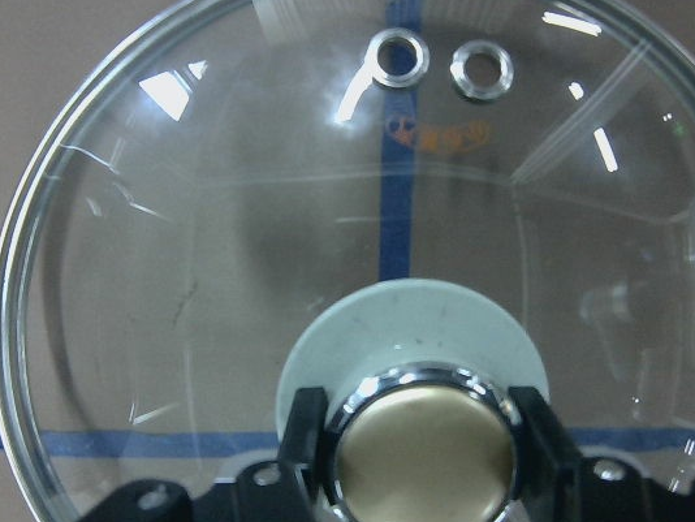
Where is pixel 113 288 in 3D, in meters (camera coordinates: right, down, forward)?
(-0.077, 0.009, 0.205)

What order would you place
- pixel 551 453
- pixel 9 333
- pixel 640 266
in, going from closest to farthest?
pixel 551 453
pixel 9 333
pixel 640 266

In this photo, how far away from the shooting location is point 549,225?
20.2 cm

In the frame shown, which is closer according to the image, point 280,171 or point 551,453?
point 551,453

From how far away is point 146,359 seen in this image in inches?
8.37

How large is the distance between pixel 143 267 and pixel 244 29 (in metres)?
0.082

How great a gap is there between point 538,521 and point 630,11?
152 millimetres

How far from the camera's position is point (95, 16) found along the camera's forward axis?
196 millimetres

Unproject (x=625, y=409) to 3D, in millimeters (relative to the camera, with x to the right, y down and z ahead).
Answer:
(101, 54, 216)

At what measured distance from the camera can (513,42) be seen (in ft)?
0.615

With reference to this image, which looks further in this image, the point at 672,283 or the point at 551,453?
the point at 672,283

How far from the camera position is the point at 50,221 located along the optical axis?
0.639 ft

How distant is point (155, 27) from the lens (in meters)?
0.190

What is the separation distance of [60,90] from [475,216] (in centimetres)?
14.1

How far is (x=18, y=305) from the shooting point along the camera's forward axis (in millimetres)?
184

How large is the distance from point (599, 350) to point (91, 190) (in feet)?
0.587

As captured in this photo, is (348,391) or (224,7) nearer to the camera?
(348,391)

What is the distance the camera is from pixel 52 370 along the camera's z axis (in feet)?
0.687

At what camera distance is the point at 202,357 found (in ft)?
0.700

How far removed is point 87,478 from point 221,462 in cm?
4.8

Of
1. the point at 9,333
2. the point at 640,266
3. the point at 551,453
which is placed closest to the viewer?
the point at 551,453

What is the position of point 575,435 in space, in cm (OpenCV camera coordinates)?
(8.7, 6.6, 22.6)

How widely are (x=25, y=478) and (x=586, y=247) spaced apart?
0.628 ft
